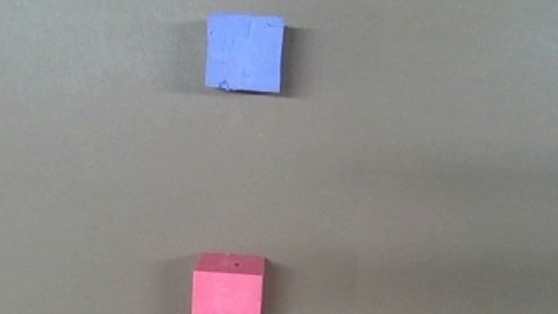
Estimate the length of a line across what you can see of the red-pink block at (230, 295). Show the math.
Actual size ≈ 6.0 cm
Endpoints: (192, 292), (261, 298)
Apparent size = √((261 - 192)² + (298 - 292)²) = 69 px
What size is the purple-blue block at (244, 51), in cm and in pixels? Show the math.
Actual size ≈ 5.9 cm
Endpoints: (242, 89), (246, 15)
Apparent size = √((246 - 242)² + (89 - 15)²) = 74 px
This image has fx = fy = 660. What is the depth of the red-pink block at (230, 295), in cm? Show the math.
Distance from the camera = focal length × actual size / apparent size = 660 × 6.0 / 69 = 57.4 cm
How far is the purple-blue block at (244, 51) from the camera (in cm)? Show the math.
Distance from the camera = focal length × actual size / apparent size = 660 × 5.9 / 74 = 52.6 cm
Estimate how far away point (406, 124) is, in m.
0.593
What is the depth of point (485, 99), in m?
0.586
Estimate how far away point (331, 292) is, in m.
0.627
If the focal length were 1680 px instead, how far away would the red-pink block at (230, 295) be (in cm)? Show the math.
Distance from the camera = focal length × actual size / apparent size = 1680 × 6.0 / 69 = 146.1 cm
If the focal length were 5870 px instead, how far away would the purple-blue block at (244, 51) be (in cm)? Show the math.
Distance from the camera = focal length × actual size / apparent size = 5870 × 5.9 / 74 = 468.0 cm
